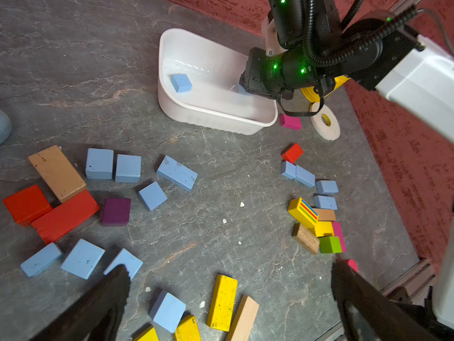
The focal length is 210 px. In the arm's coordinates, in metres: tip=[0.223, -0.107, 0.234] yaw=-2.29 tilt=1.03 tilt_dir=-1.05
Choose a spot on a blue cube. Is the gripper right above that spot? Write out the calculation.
Blue cube: pixel (38, 262)
Spot straight below the gripper: (149, 270)
Error right in the picture ≈ -0.113 m
Error up in the picture ≈ 0.006 m
Picture right, in the arm's axes = (cos(yaw), sin(yaw)) = (cos(-2.29), sin(-2.29)) = (-0.659, -0.752)
Picture up, in the arm's axes = (-sin(yaw), cos(yaw)) = (0.752, -0.659)
Move = error right × picture right + error up × picture up = -0.113 × (-0.659, -0.752) + 0.006 × (0.752, -0.659) = (0.079, 0.081) m
New position = tip + move = (0.223, -0.107) + (0.079, 0.081) = (0.302, -0.026) m
Distance to move = √(0.079² + 0.081²) = 0.113 m
Lined up (within 0.02 m)? 0.113 ≥ 0.02, so no
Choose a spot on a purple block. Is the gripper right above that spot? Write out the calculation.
Purple block: pixel (116, 209)
Spot straight below the gripper: (149, 270)
Error right in the picture ≈ -0.056 m
Error up in the picture ≈ 0.064 m
Picture right, in the arm's axes = (cos(yaw), sin(yaw)) = (cos(-2.29), sin(-2.29)) = (-0.659, -0.752)
Picture up, in the arm's axes = (-sin(yaw), cos(yaw)) = (0.752, -0.659)
Move = error right × picture right + error up × picture up = -0.056 × (-0.659, -0.752) + 0.064 × (0.752, -0.659) = (0.085, 0.000) m
New position = tip + move = (0.223, -0.107) + (0.085, 0.000) = (0.308, -0.107) m
Distance to move = √(0.085² + 0.000²) = 0.085 m
Lined up (within 0.02 m)? 0.085 ≥ 0.02, so no
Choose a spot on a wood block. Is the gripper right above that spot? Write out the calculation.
Wood block: pixel (53, 166)
Spot straight below the gripper: (149, 270)
Error right in the picture ≈ -0.131 m
Error up in the picture ≈ 0.102 m
Picture right, in the arm's axes = (cos(yaw), sin(yaw)) = (cos(-2.29), sin(-2.29)) = (-0.659, -0.752)
Picture up, in the arm's axes = (-sin(yaw), cos(yaw)) = (0.752, -0.659)
Move = error right × picture right + error up × picture up = -0.131 × (-0.659, -0.752) + 0.102 × (0.752, -0.659) = (0.163, 0.031) m
New position = tip + move = (0.223, -0.107) + (0.163, 0.031) = (0.386, -0.076) m
Distance to move = √(0.163² + 0.031²) = 0.166 m
Lined up (within 0.02 m)? 0.166 ≥ 0.02, so no
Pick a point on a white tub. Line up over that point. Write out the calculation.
White tub: pixel (217, 83)
Spot straight below the gripper: (149, 270)
Error right in the picture ≈ 0.086 m
Error up in the picture ≈ 0.351 m
Picture right, in the arm's axes = (cos(yaw), sin(yaw)) = (cos(-2.29), sin(-2.29)) = (-0.659, -0.752)
Picture up, in the arm's axes = (-sin(yaw), cos(yaw)) = (0.752, -0.659)
Move = error right × picture right + error up × picture up = 0.086 × (-0.659, -0.752) + 0.351 × (0.752, -0.659) = (0.207, -0.296) m
New position = tip + move = (0.223, -0.107) + (0.207, -0.296) = (0.430, -0.403) m
Distance to move = √(0.207² + (-0.296)²) = 0.361 m
Lined up before moving (within 0.02 m)? 0.361 ≥ 0.02, so no
